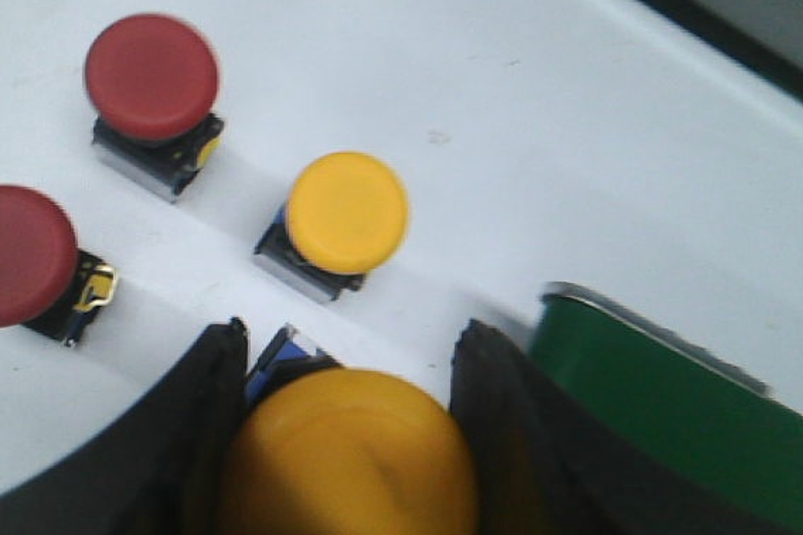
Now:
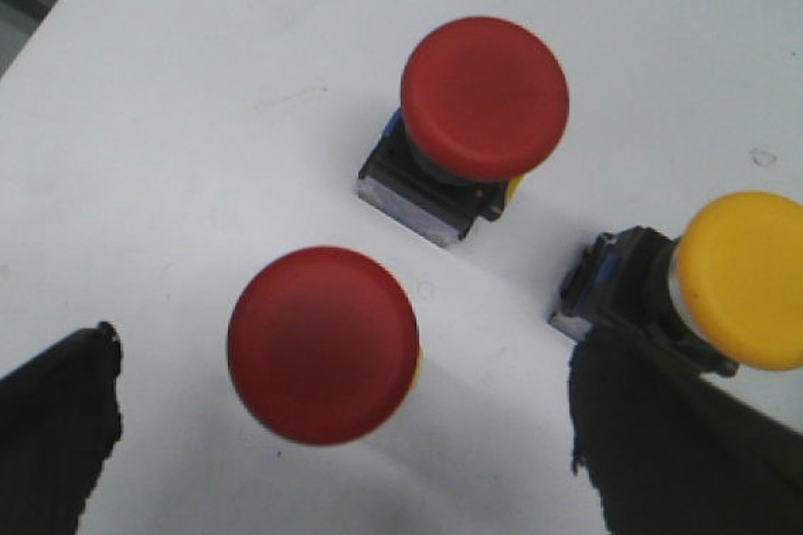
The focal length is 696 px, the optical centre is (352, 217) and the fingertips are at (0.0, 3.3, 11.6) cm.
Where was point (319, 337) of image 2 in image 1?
out of view
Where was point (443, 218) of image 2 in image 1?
[156, 177]
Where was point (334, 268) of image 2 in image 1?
[7, 199]
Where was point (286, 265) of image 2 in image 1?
out of view
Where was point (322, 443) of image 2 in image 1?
out of view
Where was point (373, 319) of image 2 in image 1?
[34, 235]
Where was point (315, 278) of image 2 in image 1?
out of view
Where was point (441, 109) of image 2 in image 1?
[109, 83]
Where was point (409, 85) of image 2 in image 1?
[87, 64]
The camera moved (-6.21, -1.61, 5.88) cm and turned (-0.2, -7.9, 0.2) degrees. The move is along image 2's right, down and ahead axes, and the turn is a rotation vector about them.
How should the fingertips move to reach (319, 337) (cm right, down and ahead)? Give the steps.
Same point in image 1: out of view, so can't triangulate
Estimated depth ≈ 13.8 cm
Right of the camera = (x − centre x) × depth / focal length = (319 − 352) × 13.8 / 696 = -0.7 cm
Down from the camera = (y − centre y) × depth / focal length = (337 − 217) × 13.8 / 696 = 2.4 cm
From the fingertips = (right, down, depth) − fingertips = (-0.7, 2.4, 13.8) − (0.0, 3.3, 11.6) = (-0.7, -0.9, 2.2) cm
Between the fingers? no
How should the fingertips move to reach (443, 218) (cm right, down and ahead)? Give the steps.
Same point in image 1: (156, 177)
Lens distortion: small
With the camera's turn undone = (156, 177) rotated by (0.2, 7.9, -0.2) degrees = (256, 176)
Disparity in x = 256 − 443 = -187 px
Pixels from centre = 256 − 352 = -96 px
Depth = (focal length × move right − pixels from centre × move ahead) / disparity = (696 × (-6.21) − (-96) × 5.88) / (-187) = (-4322.16 − (-564.48)) / (-187) = -3757.68 / (-187) = 20.1 cm
Right of the camera = (x − centre x) × depth / focal length = (443 − 352) × 20.1 / 696 = 2.6 cm
Down from the camera = (y − centre y) × depth / focal length = (218 − 217) × 20.1 / 696 = 0.0 cm
From the fingertips = (right, down, depth) − fingertips = (2.6, 0.0, 20.1) − (0.0, 3.3, 11.6) = (2.6, -3.3, 8.5) cm
Between the fingers? no
